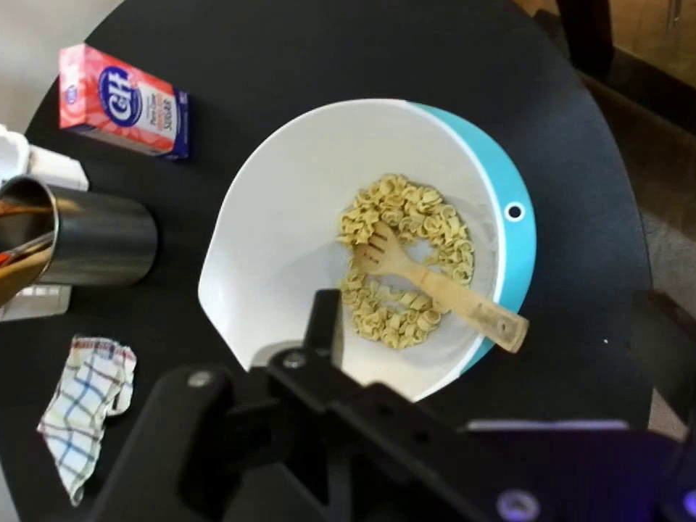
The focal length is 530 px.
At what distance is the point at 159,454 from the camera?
9.1 centimetres

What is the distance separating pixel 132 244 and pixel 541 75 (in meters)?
0.576

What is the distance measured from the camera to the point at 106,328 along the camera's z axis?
851 mm

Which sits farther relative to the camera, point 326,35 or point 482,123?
point 326,35

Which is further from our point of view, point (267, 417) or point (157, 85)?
point (157, 85)

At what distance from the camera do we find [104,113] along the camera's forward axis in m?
0.665

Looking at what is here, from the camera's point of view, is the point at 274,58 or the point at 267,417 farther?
the point at 274,58

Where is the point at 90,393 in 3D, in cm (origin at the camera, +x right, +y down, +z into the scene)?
(-38.0, 19.7, 82.5)

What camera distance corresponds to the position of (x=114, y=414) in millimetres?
809

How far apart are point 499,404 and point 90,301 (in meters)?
0.653

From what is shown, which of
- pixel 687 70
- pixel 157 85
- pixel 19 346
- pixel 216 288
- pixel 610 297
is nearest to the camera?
pixel 610 297

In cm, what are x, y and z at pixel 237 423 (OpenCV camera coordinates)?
(-2.3, 3.3, 11.1)

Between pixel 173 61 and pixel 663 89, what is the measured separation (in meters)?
0.992

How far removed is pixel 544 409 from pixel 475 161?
10.70 inches

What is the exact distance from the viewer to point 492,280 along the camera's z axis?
54.1 cm

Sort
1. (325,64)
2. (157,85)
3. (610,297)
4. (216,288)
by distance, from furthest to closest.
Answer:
(157,85), (325,64), (216,288), (610,297)

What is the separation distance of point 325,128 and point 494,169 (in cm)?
17.6

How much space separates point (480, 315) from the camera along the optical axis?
40.1 centimetres

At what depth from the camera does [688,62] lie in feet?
3.763

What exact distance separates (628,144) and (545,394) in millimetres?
916

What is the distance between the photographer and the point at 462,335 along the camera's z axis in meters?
0.547

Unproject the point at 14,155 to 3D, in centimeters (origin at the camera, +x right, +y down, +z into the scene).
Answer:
(-48.7, -15.5, 82.2)

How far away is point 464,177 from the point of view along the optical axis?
50.1 centimetres
